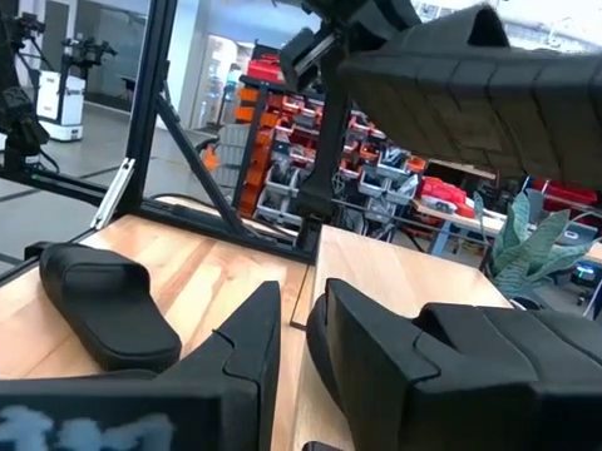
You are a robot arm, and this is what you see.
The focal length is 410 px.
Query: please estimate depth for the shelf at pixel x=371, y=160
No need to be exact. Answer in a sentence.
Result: The shelf at pixel x=371, y=160 appears at a camera distance of 2.3 metres.
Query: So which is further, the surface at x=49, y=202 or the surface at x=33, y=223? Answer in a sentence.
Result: Between the surface at x=49, y=202 and the surface at x=33, y=223, the more distant from the lens is the surface at x=49, y=202.
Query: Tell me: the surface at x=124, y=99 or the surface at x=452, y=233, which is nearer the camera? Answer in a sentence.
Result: The surface at x=124, y=99 and the surface at x=452, y=233 differ in depth, and the closer of them is the surface at x=452, y=233.
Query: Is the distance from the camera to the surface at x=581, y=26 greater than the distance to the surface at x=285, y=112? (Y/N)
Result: Y
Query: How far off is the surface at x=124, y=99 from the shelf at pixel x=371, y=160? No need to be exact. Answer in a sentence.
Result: Measured in 3D, the distance from the shelf at pixel x=371, y=160 to the surface at x=124, y=99 is 3.5 metres.
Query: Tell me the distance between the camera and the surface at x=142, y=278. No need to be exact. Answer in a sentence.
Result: The estimated depth of the surface at x=142, y=278 from the camera is 0.5 metres.
